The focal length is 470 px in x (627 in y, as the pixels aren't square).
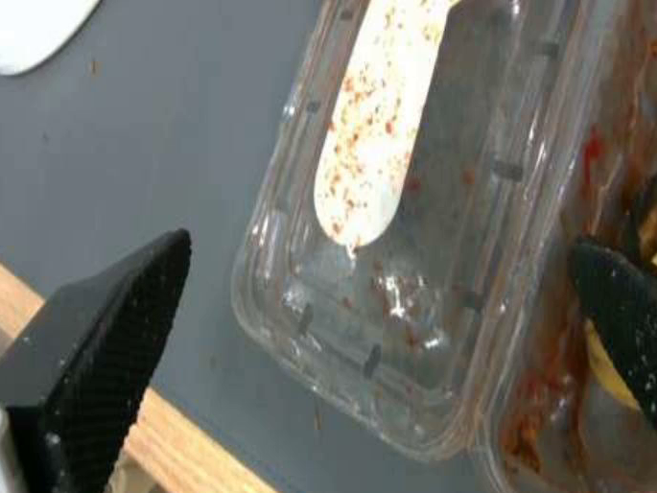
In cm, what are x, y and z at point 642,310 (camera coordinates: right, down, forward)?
(6.3, 1.0, 9.2)

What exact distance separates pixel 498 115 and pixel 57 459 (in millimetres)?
136

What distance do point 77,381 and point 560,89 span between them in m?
0.138

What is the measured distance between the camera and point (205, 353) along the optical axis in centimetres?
19.9

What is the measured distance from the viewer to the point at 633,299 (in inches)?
3.75

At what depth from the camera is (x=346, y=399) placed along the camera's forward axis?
16.8 cm

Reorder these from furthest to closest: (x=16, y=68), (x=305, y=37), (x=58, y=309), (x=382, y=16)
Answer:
1. (x=16, y=68)
2. (x=305, y=37)
3. (x=382, y=16)
4. (x=58, y=309)

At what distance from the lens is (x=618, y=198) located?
0.135m

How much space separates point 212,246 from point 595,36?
0.521ft

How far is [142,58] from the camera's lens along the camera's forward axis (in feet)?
0.860

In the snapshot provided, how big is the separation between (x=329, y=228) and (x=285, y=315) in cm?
3.3

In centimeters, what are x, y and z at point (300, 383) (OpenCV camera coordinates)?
(-1.0, 3.9, 17.8)

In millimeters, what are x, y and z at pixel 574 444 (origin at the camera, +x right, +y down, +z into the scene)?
(71, 43, 133)

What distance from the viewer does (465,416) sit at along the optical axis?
0.485 feet

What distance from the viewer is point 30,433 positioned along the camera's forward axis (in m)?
0.073

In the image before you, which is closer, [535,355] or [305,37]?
[535,355]

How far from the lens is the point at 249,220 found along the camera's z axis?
8.03 inches

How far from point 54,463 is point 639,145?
157mm

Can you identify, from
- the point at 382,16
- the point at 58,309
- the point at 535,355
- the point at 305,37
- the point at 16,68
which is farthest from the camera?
the point at 16,68

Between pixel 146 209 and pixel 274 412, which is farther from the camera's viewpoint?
pixel 146 209

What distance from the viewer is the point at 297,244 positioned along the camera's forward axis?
189 millimetres

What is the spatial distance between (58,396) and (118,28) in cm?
24.8
